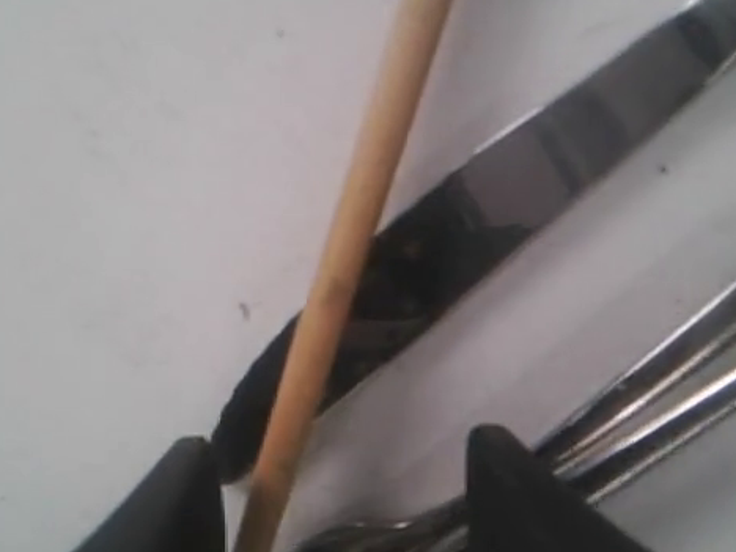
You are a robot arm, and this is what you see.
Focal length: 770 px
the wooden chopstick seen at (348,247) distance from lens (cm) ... 11.3
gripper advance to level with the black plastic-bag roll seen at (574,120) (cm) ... black plastic-bag roll not visible
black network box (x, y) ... black network box not found
